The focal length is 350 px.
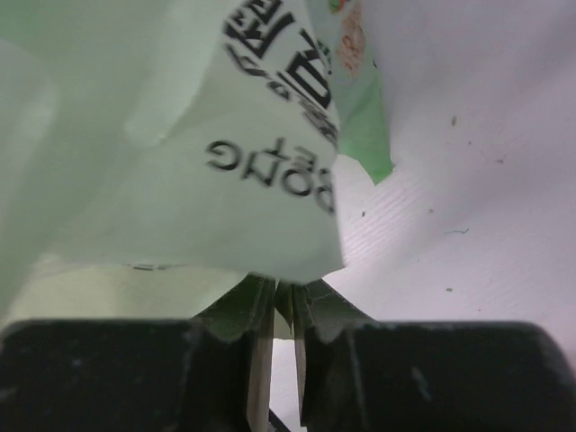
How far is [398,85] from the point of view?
24.6cm

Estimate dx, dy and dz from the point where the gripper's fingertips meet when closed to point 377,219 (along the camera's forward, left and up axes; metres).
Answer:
(0.136, -0.075, 0.015)

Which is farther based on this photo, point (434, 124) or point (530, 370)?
point (434, 124)

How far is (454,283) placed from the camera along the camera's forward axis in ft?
0.909

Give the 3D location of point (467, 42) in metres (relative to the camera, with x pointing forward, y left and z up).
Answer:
(0.222, -0.114, 0.111)

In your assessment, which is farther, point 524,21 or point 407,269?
point 407,269

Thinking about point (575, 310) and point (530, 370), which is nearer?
point (530, 370)

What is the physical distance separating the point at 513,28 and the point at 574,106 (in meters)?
0.060

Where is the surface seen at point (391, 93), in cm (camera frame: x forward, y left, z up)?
(25.0, -7.4, 8.8)

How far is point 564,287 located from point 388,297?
125 millimetres

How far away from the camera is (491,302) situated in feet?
0.885

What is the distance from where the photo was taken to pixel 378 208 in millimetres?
282

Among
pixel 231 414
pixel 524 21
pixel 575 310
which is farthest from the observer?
pixel 575 310

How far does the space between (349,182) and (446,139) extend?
3.06 inches

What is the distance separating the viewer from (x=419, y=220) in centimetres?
27.2

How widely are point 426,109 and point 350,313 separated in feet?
0.675

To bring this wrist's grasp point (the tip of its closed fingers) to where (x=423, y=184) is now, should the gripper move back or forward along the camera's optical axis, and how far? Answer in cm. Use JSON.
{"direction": "forward", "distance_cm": 11.2}

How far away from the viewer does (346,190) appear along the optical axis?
289 millimetres

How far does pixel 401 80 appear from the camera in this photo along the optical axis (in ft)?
0.801

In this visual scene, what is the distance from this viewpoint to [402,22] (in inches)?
9.14

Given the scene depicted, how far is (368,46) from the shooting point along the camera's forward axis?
0.236 metres

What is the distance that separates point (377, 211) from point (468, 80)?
0.112 m

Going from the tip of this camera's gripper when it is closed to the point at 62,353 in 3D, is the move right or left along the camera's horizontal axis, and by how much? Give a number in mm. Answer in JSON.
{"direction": "left", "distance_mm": 19}

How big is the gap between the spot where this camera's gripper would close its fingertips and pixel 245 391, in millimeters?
89

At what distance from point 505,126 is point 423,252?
10.7 centimetres

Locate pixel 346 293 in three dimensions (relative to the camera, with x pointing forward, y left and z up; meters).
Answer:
(0.323, -0.053, -0.070)

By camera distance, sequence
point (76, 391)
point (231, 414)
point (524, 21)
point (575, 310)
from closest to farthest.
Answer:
point (76, 391), point (231, 414), point (524, 21), point (575, 310)
